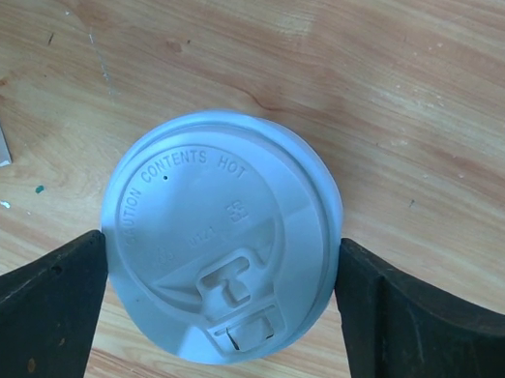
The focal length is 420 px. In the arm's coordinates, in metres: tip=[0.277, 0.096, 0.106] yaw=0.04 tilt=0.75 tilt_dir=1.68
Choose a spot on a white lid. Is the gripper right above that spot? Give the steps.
White lid: pixel (222, 210)
Spot straight below the gripper: (220, 243)
Error right in the picture ≈ 0.004 m
Error up in the picture ≈ 0.015 m
Picture right, in the arm's axes = (cos(yaw), sin(yaw)) = (cos(0.04), sin(0.04)) = (0.999, 0.040)
Picture up, in the arm's axes = (-sin(yaw), cos(yaw)) = (-0.040, 0.999)
Move = error right × picture right + error up × picture up = 0.004 × (0.999, 0.040) + 0.015 × (-0.040, 0.999) = (0.003, 0.015) m
New position = tip + move = (0.277, 0.096) + (0.003, 0.015) = (0.280, 0.111) m
Distance to move = √(0.003² + 0.015²) = 0.015 m
Lined up (within 0.02 m)? 0.015 < 0.02, so yes
